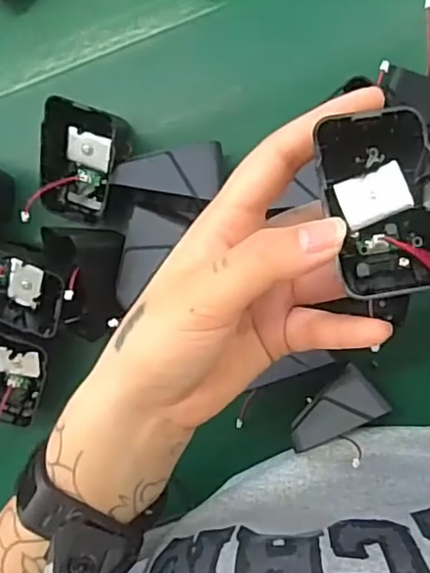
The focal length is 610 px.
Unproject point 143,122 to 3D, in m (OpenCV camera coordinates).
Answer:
(-0.042, -0.100, 0.399)

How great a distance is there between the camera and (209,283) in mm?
224

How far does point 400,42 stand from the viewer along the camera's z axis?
1.243 feet

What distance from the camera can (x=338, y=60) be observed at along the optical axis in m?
0.39

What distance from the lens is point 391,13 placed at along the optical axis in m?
0.38

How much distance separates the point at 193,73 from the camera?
1.306ft

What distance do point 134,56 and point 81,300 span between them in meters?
0.16

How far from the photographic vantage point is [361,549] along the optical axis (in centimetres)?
25.7

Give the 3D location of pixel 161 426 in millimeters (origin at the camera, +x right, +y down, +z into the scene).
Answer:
(-22, 62, 262)

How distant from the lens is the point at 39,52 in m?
0.41

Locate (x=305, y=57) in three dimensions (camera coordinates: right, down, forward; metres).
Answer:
(0.059, -0.141, 0.390)

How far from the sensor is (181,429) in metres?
0.27

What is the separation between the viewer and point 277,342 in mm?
269
